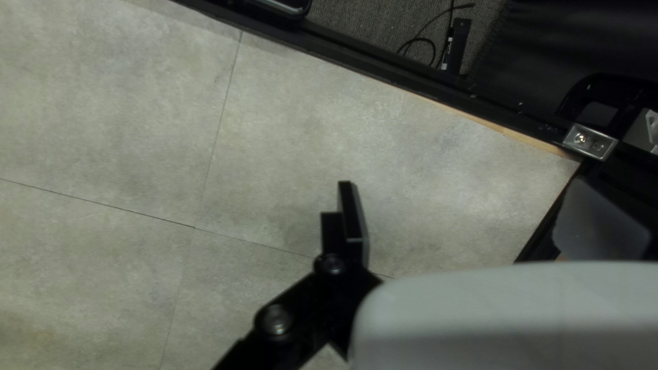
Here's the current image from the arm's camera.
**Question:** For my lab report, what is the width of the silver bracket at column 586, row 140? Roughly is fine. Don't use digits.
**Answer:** Two centimetres.

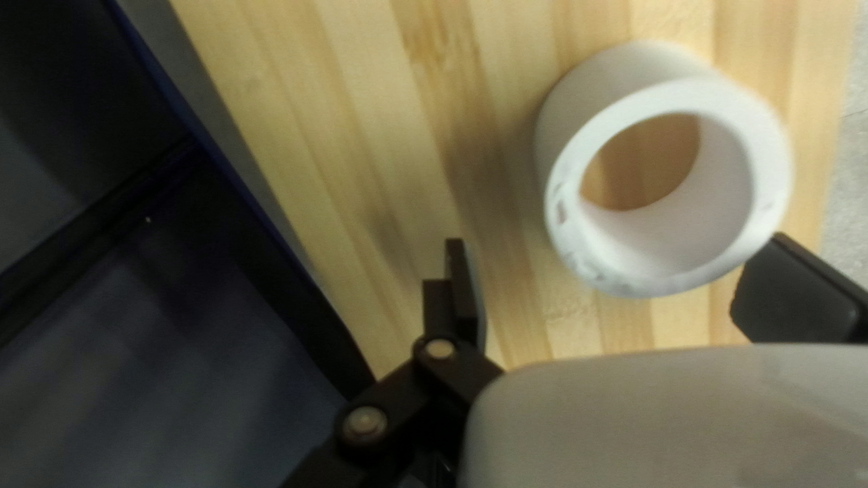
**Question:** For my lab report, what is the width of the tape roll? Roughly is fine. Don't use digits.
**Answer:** Six centimetres.

